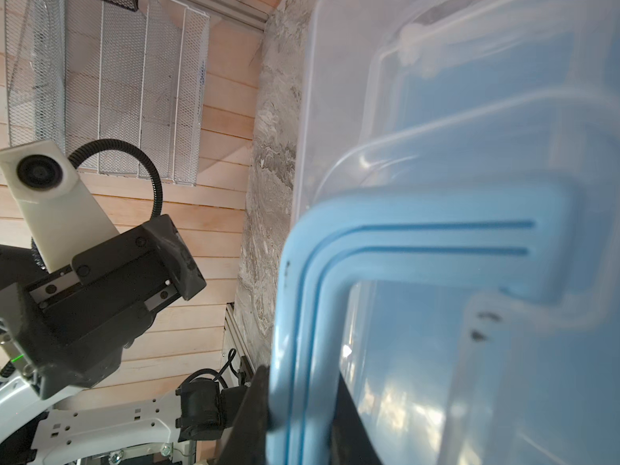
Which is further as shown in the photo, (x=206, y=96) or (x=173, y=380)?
(x=173, y=380)

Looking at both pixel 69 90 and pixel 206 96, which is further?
pixel 206 96

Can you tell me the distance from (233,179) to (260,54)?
12.22 inches

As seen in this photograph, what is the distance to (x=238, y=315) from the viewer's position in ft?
2.238

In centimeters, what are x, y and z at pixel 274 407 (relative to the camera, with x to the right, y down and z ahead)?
(-0.9, 4.1, 6.7)

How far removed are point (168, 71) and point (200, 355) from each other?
73.7 cm

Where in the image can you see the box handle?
(421, 250)

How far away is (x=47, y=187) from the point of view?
0.163m

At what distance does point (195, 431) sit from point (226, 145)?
59.3cm

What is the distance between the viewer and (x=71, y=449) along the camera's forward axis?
348 millimetres

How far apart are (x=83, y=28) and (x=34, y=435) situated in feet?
2.211

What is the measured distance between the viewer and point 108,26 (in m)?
0.487

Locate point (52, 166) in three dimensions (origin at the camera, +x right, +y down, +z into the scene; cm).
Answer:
(-17.2, -4.1, 16.3)

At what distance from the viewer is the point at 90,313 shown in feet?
0.592

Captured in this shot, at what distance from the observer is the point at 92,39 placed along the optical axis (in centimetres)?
50.7

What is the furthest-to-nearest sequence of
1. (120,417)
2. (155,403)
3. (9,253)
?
(155,403) → (120,417) → (9,253)

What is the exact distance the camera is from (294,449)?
0.061 m

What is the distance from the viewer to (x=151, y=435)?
402 millimetres
